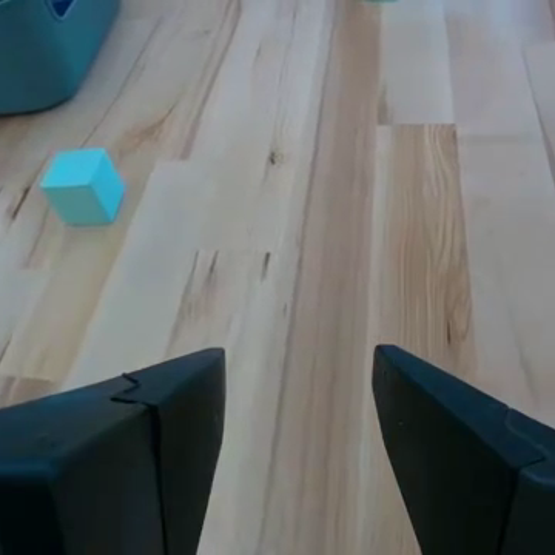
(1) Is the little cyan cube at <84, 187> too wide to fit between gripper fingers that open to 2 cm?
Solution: Yes.
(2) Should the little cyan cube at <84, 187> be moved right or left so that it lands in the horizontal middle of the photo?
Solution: Right.
